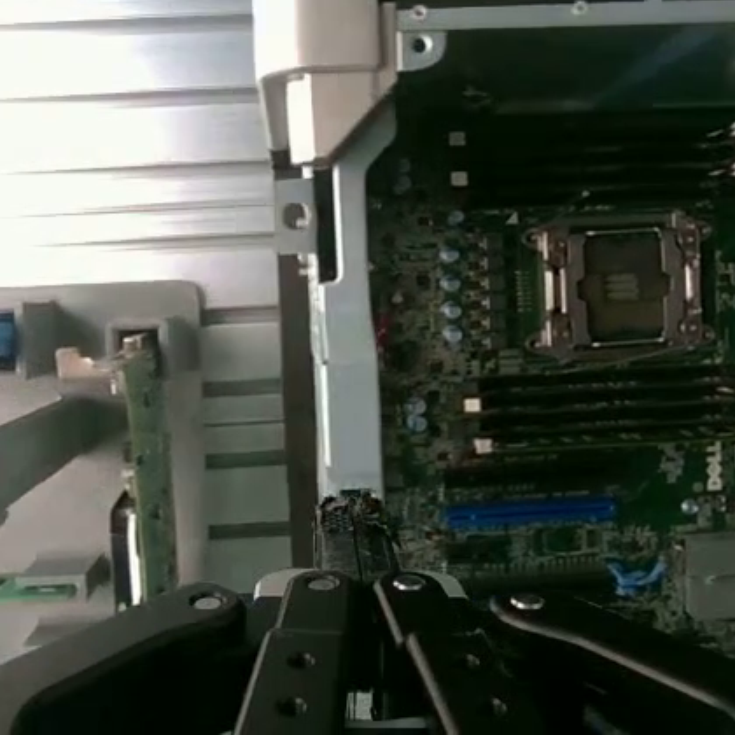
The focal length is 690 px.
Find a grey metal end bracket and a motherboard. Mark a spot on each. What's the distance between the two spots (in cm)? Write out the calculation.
Grey metal end bracket: pixel (324, 27), depth ≈ 20.4 cm
Motherboard: pixel (623, 301), depth ≈ 35.9 cm
Difference in the image plane ≈ 17.5 cm
Depth difference = 35.9 - 20.4 = 15.5 cm
Straight-line distance = √(difference in the image plane² + depth difference²) = √(17.5² + 15.5²) = 23.4 cm
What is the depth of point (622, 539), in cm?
36.8
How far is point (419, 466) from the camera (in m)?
0.362
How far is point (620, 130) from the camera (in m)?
0.356
